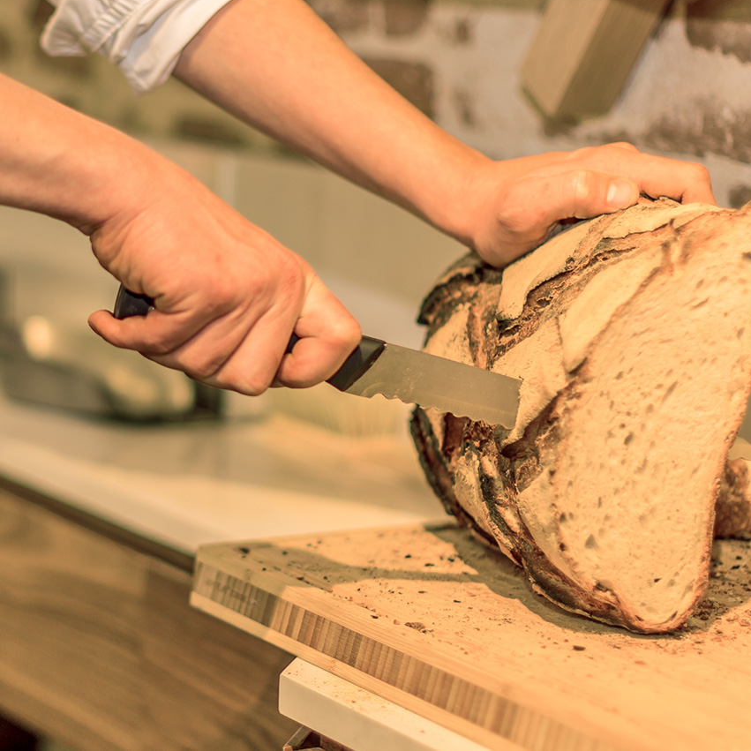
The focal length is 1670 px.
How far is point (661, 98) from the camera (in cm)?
113.4
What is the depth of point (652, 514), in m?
0.83
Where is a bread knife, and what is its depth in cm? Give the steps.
Position in the image: (402, 375)
Edges: (116, 301), (516, 405)
Apparent size = sqrt((516 - 116)^2 + (405 - 301)^2) = 413 px
True size: about 21.0 cm
Depth = focal length * true size / apparent size = 1670 * 21.0 / 413 = 84.9 cm
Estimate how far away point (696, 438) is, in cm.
82.5
